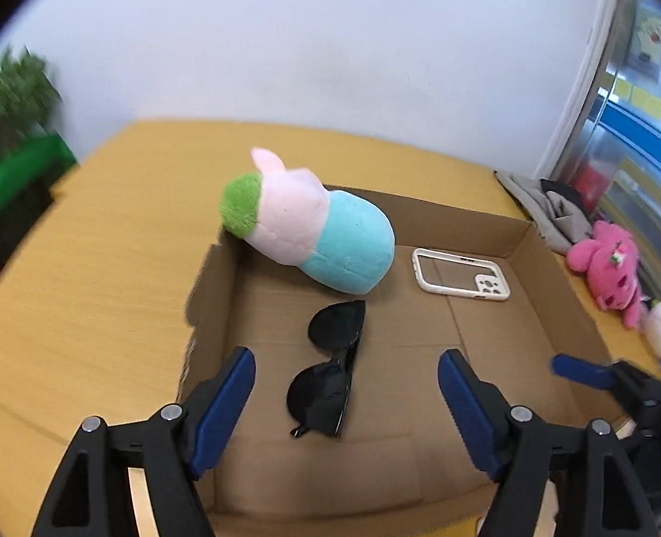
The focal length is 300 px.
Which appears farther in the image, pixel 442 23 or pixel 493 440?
pixel 442 23

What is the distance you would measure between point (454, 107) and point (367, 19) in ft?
1.089

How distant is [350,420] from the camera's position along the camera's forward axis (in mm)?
235

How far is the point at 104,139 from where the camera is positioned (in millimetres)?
634

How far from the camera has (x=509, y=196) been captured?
2.187 ft

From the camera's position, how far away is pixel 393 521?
0.536ft

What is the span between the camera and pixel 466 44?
54.4 cm

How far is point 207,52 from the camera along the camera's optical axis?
0.531m

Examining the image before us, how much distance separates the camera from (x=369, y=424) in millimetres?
235

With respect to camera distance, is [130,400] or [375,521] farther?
[130,400]

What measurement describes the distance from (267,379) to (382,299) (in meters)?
0.159

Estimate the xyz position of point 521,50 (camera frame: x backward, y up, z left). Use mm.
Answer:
(-531, 596, -509)

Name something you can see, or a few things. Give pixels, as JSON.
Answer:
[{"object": "pink plush", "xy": [607, 266]}]

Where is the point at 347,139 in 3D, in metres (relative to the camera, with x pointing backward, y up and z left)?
(-0.698, 0.319, -0.040)

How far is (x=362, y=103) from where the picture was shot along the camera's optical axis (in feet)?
2.211

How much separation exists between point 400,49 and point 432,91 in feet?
0.472

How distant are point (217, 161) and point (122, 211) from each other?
21.0 centimetres

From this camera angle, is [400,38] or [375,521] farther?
[400,38]
